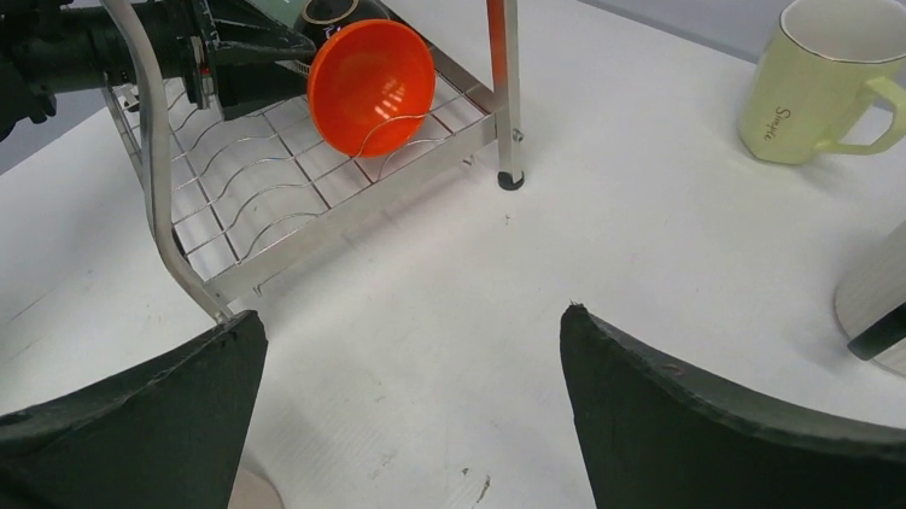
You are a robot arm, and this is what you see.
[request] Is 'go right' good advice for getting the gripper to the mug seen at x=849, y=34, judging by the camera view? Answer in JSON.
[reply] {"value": "yes"}
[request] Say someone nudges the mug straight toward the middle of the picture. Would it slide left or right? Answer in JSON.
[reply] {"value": "left"}
